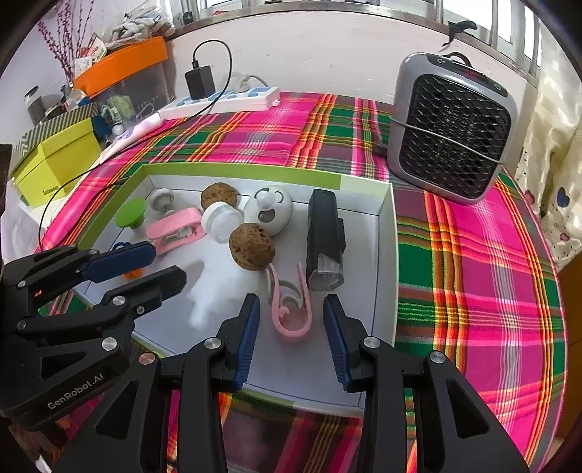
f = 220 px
Measured from the camera, is the spot at pixel (361, 282) farther than the spot at pixel (438, 195)? no
How far from the camera would you say the spot at pixel (444, 93) is (mm)? 110
What is the depth value of the spot at pixel (272, 297) (mm)? 125
At what distance from the camera does the spot at pixel (185, 394) appear (mm)? 50
Looking at this photo, what's the depth of the spot at pixel (233, 134) (mm)? 266
please estimate depth for the spot at pixel (398, 130)
Give it in mm. 159
